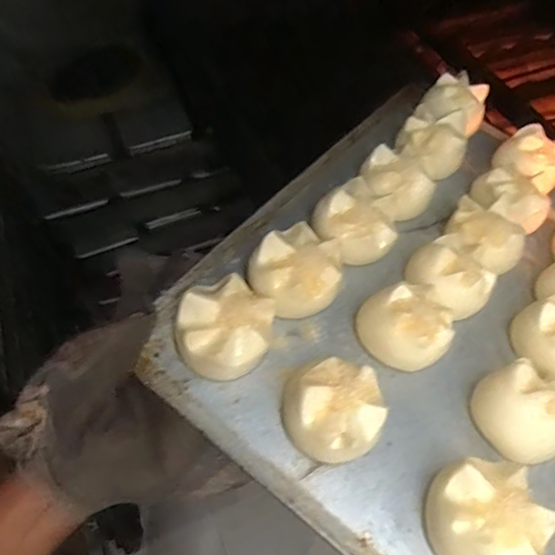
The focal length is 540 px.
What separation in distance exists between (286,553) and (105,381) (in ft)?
3.517

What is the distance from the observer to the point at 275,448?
349 mm

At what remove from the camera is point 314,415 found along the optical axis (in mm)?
325

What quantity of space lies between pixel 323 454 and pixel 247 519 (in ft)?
3.500

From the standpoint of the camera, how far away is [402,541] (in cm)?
32.6

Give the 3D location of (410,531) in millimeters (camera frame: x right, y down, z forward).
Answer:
(81, 155, 329)

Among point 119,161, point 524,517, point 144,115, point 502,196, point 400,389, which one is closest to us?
point 524,517

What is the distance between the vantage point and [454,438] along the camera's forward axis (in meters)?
0.373

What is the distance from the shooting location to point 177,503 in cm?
128.1

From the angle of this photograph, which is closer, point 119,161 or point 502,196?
point 502,196

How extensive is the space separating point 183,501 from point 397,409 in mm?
1053

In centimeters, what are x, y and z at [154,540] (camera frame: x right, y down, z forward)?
(-28.8, 61.5, 126.4)

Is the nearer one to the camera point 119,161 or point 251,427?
point 251,427

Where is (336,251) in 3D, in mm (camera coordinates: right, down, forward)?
(44, -19, 403)

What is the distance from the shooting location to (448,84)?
53.1cm

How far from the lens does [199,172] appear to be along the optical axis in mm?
1068

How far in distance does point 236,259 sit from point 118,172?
644 mm

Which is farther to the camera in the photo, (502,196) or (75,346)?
(502,196)

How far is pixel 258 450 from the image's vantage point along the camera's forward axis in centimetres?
34.7

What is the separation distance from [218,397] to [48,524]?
0.139 metres

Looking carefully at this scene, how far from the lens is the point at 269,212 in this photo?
0.464 m

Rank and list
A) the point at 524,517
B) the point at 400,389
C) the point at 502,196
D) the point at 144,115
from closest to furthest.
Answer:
the point at 524,517
the point at 400,389
the point at 502,196
the point at 144,115

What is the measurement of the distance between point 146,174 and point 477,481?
84.7 centimetres
